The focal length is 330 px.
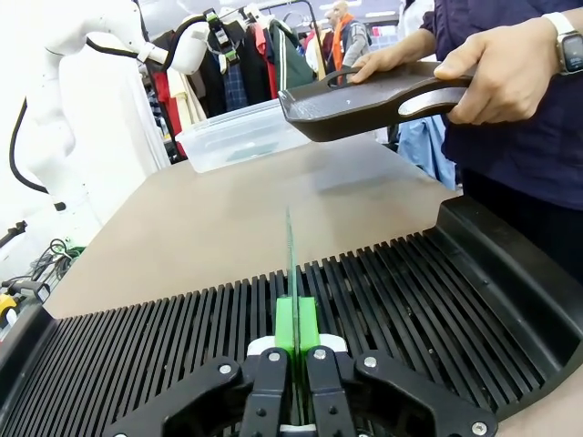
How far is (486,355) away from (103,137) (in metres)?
2.061

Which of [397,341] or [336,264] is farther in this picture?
[336,264]

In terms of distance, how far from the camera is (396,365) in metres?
0.094

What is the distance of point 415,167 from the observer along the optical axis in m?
0.466

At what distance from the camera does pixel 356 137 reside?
2.308 ft

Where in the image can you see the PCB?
(290, 263)

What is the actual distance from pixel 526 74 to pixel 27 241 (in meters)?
1.497

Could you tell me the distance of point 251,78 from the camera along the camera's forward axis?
5.639 ft

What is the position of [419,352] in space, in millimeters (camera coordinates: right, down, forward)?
(76, 76, 176)

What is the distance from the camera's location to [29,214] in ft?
5.207

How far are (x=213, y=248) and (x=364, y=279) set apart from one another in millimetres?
210

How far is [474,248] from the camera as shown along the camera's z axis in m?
0.224

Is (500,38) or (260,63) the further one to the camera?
(260,63)

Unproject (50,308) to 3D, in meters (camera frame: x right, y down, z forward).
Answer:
(-0.333, 0.114, 0.356)

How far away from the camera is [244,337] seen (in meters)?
0.221

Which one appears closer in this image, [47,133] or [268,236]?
[268,236]

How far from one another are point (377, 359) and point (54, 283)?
914 millimetres

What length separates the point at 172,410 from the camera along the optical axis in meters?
0.076
